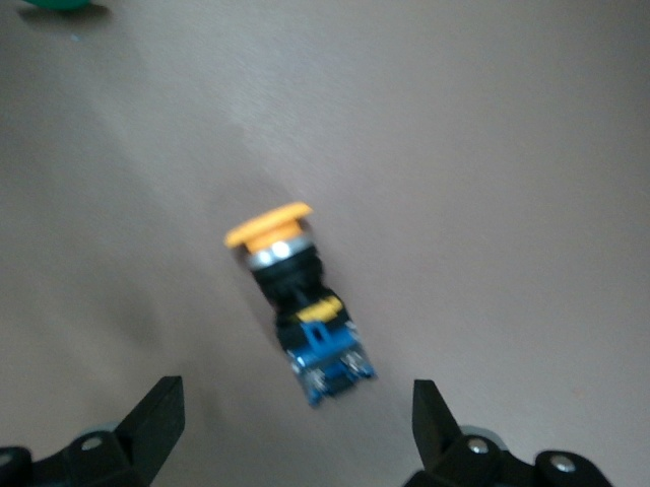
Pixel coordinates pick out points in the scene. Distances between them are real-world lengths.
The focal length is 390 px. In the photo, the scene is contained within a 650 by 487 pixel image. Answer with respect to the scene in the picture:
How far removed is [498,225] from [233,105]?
0.138 metres

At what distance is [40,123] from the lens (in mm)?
170

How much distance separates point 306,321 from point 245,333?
0.043m

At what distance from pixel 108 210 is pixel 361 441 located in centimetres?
15.9

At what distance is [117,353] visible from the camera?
0.576ft

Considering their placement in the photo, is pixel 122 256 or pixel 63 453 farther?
pixel 122 256

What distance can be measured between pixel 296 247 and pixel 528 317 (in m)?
0.124

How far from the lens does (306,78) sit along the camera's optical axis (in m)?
0.181

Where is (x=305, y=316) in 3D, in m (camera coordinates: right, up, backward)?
(-0.009, -0.028, -0.153)

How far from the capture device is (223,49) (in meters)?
0.177

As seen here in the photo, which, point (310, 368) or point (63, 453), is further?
point (310, 368)

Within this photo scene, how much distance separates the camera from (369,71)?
184 millimetres

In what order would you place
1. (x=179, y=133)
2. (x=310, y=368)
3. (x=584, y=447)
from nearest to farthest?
(x=310, y=368) < (x=179, y=133) < (x=584, y=447)

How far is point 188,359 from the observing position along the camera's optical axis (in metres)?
0.179

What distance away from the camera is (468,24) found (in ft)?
0.618

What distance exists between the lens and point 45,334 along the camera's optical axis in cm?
17.2

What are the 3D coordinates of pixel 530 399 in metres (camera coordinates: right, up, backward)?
(0.102, -0.077, -0.195)
